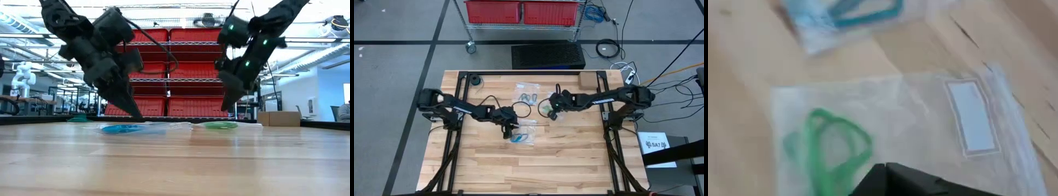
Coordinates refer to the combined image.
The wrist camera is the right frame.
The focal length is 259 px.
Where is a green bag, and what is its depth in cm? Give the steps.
Position in the image: (898, 132)
Opposite edges: (776, 156), (1028, 136)
Apparent span = √((1028 − 776)² + (156 − 136)²) = 253 px
Actual span ≈ 16.6 cm
Distance = focal length × actual span / apparent span = 259 × 16.6 / 253 = 17.0 cm
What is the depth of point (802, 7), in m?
0.19
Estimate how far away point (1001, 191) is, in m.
0.16
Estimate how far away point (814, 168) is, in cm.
15.8
